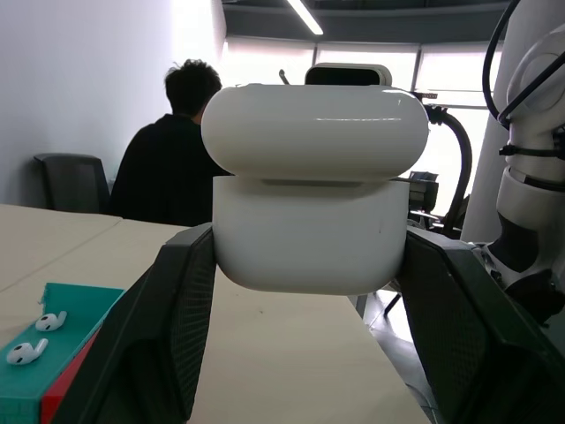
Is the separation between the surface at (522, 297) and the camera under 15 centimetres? No
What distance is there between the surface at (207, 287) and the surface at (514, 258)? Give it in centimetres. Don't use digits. Thirty-three centimetres
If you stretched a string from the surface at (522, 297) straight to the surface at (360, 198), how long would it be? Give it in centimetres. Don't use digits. Thirty centimetres
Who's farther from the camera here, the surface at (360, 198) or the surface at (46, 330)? The surface at (46, 330)
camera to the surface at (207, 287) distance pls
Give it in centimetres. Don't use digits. Nine centimetres
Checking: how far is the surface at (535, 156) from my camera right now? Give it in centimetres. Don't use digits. Twenty-nine centimetres
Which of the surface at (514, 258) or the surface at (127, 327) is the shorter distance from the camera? The surface at (127, 327)
